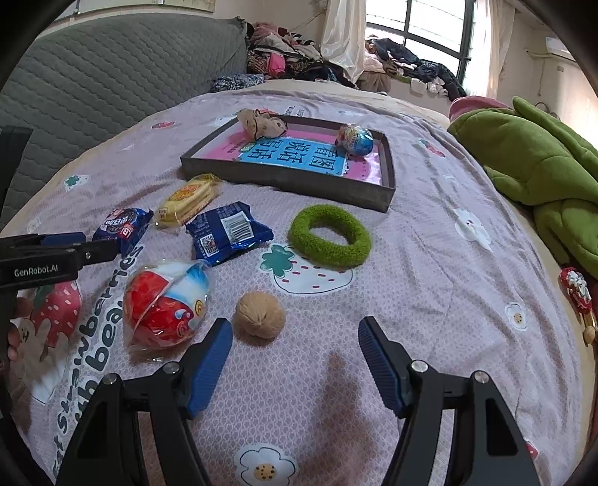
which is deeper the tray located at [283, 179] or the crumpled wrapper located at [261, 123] The farther one is the crumpled wrapper.
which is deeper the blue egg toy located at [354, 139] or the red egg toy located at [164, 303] The farther one is the blue egg toy.
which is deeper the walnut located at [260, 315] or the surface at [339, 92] The farther one is the surface at [339, 92].
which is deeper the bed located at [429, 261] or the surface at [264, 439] The farther one is the bed located at [429, 261].
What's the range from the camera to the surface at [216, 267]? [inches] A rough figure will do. The surface at [216, 267] sits about 7 in away.
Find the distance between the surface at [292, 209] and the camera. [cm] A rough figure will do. Around 25 cm.
